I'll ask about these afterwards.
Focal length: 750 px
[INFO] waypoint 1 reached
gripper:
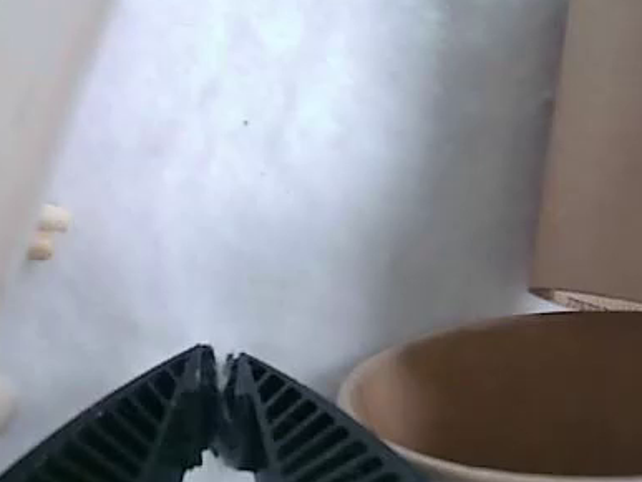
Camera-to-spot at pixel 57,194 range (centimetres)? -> 13.8
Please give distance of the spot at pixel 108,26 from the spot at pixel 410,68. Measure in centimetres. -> 6.8
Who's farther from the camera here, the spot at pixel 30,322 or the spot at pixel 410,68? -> spot at pixel 410,68
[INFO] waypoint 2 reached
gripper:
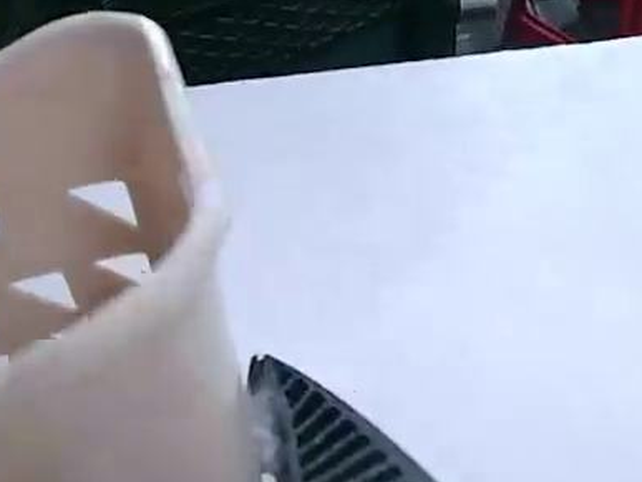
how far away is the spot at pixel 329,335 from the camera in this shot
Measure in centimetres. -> 26.2
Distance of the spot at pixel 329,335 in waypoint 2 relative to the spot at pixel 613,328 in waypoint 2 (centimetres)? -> 9.0
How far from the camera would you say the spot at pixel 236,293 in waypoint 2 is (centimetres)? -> 27.2
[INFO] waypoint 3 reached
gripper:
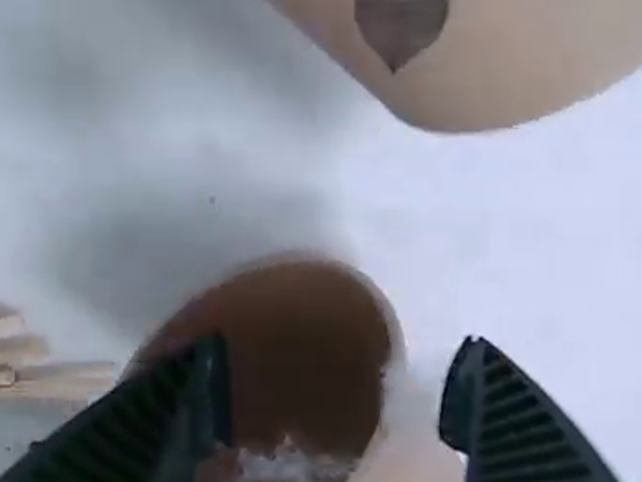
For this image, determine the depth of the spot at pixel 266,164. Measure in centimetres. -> 16.6
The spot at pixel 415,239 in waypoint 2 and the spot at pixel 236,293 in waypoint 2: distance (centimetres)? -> 6.9
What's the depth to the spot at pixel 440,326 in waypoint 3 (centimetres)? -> 19.4
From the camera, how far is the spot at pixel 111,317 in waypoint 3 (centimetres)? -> 20.2
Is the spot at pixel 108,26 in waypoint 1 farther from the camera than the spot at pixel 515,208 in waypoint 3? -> No.
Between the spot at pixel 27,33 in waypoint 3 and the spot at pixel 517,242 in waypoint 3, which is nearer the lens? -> spot at pixel 27,33 in waypoint 3
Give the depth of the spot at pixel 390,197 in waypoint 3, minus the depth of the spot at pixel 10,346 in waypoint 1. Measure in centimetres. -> 3.7
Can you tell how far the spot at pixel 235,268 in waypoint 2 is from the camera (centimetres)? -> 27.9
